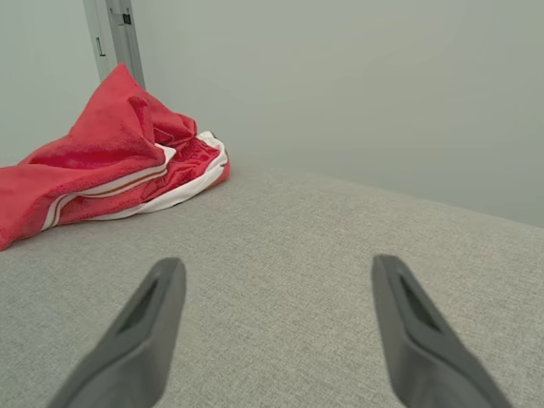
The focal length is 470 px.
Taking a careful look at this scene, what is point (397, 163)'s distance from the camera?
0.804 meters

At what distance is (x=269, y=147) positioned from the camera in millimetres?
955

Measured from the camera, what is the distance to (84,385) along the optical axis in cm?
7.3

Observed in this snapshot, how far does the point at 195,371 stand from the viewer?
27.8cm

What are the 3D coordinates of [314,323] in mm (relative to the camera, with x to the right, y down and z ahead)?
(29, 79, 307)

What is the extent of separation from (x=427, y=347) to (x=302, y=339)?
0.726 feet

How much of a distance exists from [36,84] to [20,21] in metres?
0.107

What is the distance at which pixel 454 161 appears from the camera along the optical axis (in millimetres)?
745

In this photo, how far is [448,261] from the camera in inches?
14.49

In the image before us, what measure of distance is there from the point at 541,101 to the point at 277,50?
43.5 cm

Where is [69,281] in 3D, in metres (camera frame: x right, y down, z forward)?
(-0.162, 0.063, 0.370)

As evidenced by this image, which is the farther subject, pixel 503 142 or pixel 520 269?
pixel 503 142

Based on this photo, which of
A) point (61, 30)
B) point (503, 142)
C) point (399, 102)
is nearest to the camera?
point (503, 142)

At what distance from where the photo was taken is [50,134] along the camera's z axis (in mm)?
900

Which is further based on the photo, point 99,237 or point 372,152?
point 372,152

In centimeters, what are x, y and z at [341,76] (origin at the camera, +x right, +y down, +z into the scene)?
(11.8, -21.3, 80.7)

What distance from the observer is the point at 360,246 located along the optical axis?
0.389 m

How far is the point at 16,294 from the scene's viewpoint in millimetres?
360

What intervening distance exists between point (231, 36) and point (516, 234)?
0.668m

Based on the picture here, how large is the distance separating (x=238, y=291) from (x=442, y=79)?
20.66 inches

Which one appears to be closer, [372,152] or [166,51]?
[372,152]

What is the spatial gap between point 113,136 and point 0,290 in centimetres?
16.4

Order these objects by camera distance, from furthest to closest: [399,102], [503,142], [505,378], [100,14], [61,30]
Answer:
1. [100,14]
2. [61,30]
3. [399,102]
4. [503,142]
5. [505,378]
